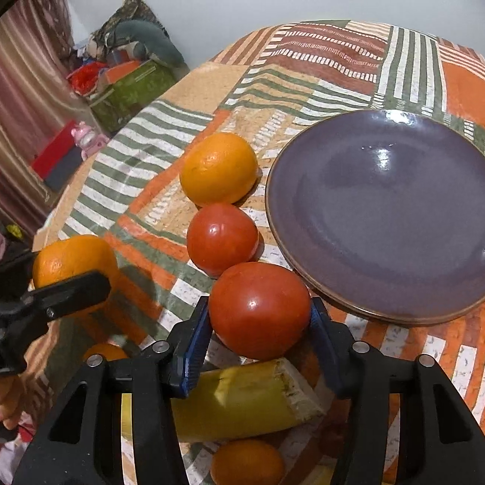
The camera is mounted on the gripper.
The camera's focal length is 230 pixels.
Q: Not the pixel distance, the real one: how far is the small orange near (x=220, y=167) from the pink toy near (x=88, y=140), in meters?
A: About 0.811 meters
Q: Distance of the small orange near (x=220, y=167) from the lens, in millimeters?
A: About 159 millimeters
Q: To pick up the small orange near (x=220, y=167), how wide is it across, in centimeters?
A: About 6.4 centimeters
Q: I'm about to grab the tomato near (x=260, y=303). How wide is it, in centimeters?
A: About 4.5 centimeters
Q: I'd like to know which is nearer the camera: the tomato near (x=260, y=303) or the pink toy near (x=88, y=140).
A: The tomato
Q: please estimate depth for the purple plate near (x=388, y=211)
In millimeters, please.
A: About 138 millimeters
